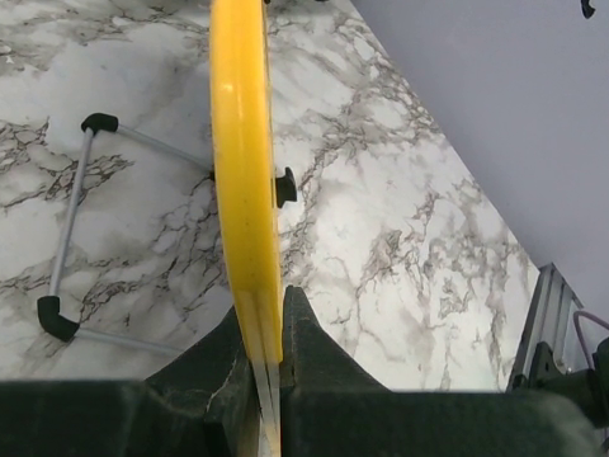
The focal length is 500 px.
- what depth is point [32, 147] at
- 29.2 cm
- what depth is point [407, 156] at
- 65.0 cm
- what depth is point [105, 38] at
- 37.8 cm
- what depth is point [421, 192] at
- 62.7 cm
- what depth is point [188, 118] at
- 39.7 cm
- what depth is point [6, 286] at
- 24.6 cm
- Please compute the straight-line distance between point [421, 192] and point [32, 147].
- 45.6 cm
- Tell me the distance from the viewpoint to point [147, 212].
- 32.7 cm
